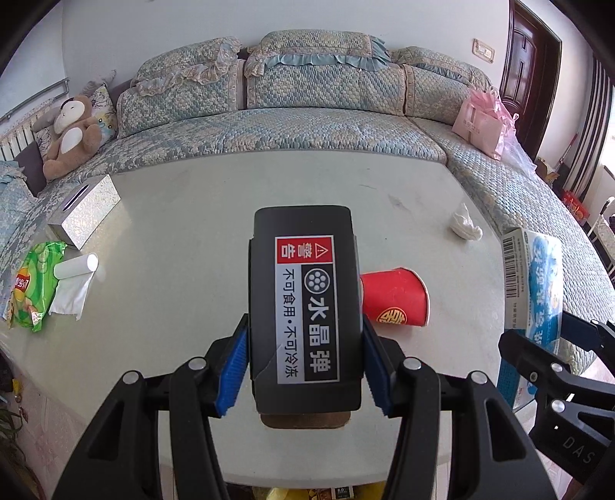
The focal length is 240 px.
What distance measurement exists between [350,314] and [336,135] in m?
0.878

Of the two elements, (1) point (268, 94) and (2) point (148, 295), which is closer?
(2) point (148, 295)

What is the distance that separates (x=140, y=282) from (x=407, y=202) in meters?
0.520

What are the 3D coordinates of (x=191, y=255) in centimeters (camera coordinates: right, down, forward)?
(-18.1, -0.5, 35.0)

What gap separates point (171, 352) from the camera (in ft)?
0.815

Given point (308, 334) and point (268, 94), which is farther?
point (268, 94)

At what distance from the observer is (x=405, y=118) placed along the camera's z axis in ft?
3.636

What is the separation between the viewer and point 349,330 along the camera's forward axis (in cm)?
10.2

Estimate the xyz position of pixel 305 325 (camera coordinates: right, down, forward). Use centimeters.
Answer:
(0.0, 2.9, 10.2)

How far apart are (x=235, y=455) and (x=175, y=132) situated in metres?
1.317

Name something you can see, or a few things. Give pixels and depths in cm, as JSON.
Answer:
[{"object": "black box", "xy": [305, 307], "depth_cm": 10.4}, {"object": "red cup", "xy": [396, 299], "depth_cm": 25.1}]

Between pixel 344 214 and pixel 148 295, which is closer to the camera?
pixel 344 214

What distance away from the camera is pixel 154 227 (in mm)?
397

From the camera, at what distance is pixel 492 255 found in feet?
1.166

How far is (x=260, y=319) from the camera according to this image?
0.338 feet

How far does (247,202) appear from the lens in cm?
43.8

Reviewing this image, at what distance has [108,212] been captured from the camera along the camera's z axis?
436 mm
